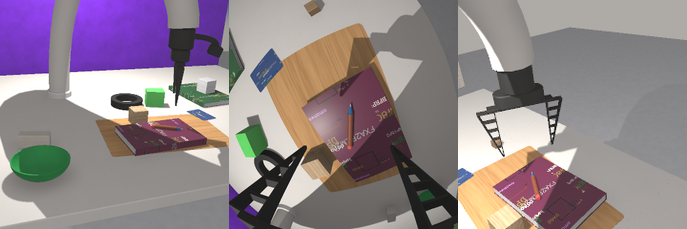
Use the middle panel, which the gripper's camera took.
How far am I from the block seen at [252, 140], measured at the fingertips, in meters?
Around 0.234 m to the block seen at [252, 140].
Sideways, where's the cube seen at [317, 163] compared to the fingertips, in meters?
0.062 m to the left, approximately.
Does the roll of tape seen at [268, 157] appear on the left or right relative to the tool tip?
For the roll of tape seen at [268, 157], it's left.
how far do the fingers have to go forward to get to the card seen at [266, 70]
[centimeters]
Around 10.7 cm forward.
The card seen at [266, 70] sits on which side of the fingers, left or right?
It's left for the card seen at [266, 70].
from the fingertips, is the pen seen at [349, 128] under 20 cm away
yes
